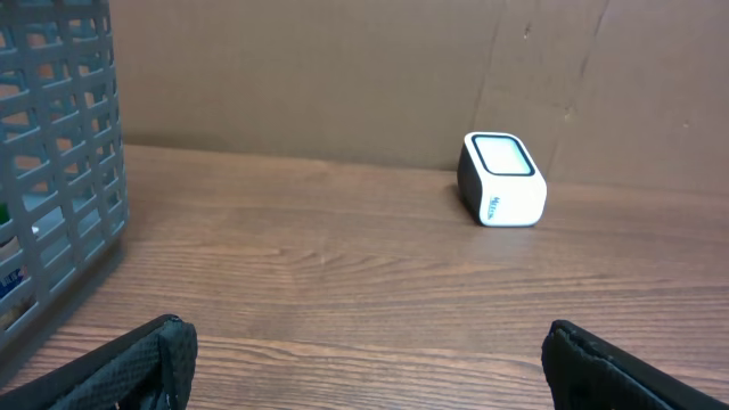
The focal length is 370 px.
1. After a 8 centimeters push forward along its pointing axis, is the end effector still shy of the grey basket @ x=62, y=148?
yes
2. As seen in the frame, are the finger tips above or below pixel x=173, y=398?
above
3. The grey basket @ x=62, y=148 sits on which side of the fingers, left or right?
left
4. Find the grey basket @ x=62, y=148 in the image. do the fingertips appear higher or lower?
lower
